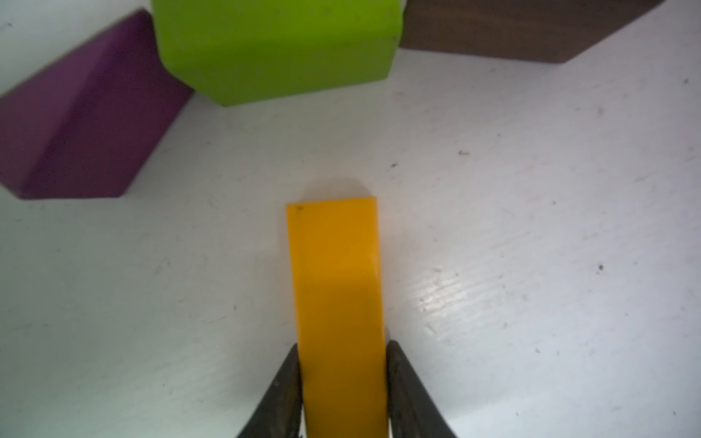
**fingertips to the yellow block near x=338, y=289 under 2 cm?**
Nope.

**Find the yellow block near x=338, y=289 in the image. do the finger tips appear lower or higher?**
Lower.

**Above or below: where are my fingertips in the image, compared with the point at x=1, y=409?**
Above.

